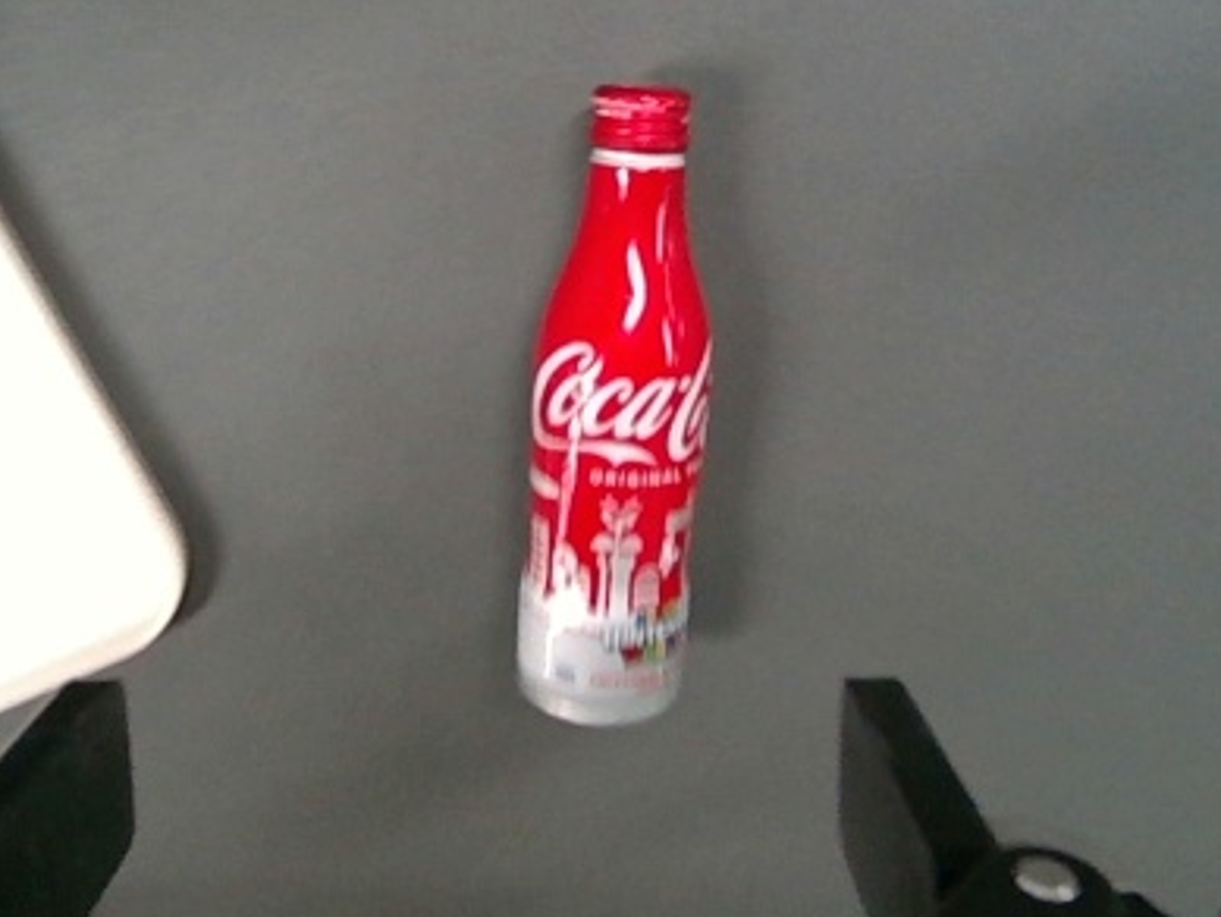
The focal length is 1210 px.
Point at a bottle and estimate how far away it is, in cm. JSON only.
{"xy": [616, 428], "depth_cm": 32.9}
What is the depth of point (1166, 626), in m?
0.39
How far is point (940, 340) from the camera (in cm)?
37.3
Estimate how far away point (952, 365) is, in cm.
37.5
